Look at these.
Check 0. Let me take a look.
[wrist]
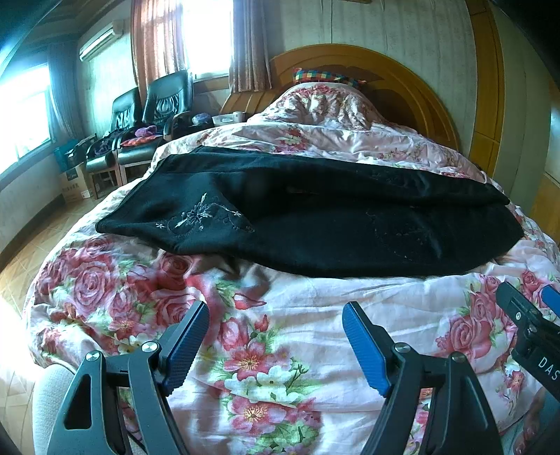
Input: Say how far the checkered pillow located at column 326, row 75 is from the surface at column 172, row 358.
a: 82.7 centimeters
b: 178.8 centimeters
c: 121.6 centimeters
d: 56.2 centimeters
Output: b
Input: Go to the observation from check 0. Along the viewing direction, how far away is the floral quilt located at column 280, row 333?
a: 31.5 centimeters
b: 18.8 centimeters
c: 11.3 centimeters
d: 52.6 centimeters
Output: b
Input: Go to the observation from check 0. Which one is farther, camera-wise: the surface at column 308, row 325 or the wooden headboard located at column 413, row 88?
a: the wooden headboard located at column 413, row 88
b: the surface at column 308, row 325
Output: a
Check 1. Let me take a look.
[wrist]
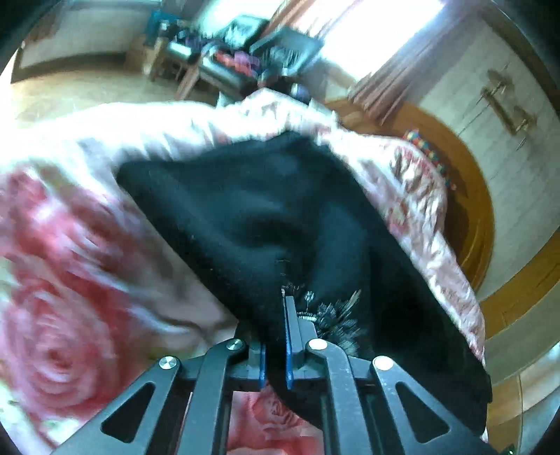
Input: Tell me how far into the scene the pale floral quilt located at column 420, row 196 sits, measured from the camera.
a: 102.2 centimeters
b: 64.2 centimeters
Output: a
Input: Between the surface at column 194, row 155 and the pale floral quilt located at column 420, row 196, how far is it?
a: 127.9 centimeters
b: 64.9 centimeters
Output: a
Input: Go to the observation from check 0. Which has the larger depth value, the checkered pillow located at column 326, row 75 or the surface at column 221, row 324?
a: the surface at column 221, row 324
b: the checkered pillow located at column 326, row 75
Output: b
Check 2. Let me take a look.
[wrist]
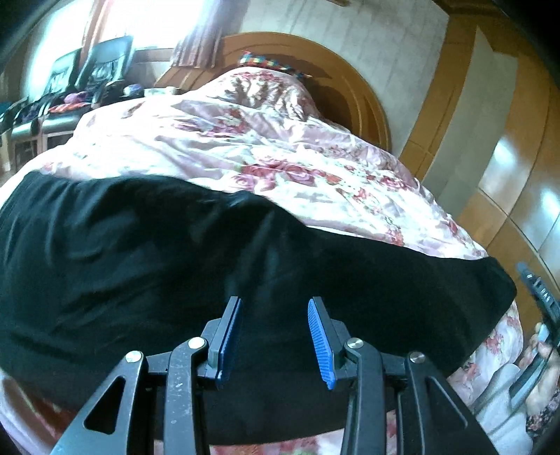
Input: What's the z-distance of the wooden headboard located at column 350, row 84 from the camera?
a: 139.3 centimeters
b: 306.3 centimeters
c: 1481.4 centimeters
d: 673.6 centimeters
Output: a
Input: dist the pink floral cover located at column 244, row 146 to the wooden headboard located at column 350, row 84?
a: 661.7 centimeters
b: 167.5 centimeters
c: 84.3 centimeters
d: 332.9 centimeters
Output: b
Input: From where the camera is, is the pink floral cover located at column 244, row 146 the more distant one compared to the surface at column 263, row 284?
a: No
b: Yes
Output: b
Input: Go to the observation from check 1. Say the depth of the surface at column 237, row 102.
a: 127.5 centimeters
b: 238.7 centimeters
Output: a
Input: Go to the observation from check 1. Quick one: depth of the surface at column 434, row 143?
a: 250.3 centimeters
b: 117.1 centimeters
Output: b
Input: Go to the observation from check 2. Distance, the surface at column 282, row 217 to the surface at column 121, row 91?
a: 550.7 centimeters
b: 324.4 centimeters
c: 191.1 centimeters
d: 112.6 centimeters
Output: c
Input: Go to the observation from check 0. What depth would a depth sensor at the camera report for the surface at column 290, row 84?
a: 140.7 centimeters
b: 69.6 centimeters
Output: a
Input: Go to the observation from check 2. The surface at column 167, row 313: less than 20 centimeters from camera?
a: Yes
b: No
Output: a
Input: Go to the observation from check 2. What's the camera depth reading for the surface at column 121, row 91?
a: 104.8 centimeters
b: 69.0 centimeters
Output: a
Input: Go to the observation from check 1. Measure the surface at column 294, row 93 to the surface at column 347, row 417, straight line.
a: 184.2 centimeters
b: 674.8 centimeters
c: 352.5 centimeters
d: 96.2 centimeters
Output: a
